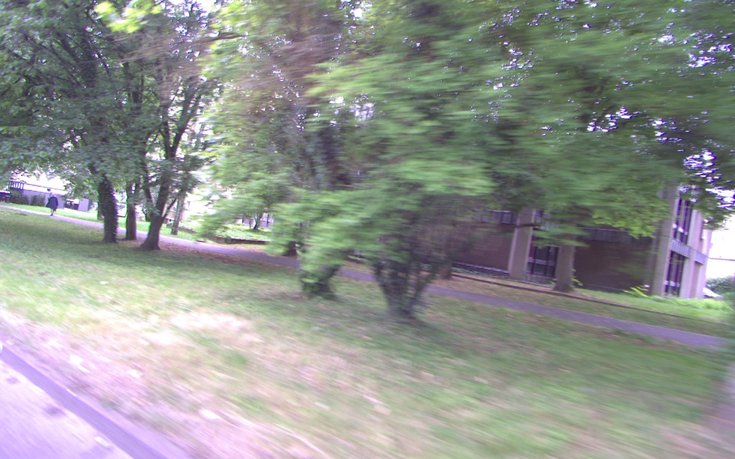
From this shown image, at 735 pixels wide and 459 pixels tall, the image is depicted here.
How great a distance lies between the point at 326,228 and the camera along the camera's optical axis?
4.16 meters

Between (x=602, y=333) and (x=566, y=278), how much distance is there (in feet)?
25.9

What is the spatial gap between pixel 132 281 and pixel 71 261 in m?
2.49

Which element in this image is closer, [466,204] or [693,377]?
[466,204]

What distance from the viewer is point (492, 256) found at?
22.1 metres

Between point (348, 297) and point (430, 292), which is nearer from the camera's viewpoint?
point (348, 297)

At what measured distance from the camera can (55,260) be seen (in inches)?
352

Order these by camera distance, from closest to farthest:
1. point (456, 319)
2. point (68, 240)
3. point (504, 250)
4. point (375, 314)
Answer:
point (375, 314) < point (456, 319) < point (68, 240) < point (504, 250)

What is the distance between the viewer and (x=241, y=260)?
1555cm

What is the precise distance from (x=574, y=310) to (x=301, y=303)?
31.2ft

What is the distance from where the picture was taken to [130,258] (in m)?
12.2

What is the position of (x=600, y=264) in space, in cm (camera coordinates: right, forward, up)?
(1334, 2242, -195)

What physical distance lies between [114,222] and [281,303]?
457 inches

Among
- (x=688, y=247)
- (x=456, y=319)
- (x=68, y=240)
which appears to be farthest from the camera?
(x=688, y=247)

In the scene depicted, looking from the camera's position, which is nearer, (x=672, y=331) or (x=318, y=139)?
(x=318, y=139)

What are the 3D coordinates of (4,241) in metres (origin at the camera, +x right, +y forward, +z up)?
(-10.76, 11.87, -0.35)

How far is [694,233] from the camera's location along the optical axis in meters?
24.4

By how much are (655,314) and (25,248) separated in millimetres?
19393

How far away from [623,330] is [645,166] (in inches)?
232

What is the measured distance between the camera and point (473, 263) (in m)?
22.9

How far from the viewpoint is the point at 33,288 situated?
6.00 meters

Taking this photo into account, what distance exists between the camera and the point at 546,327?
902cm

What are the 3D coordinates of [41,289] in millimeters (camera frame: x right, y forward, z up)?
(-4936, 6032, -873)
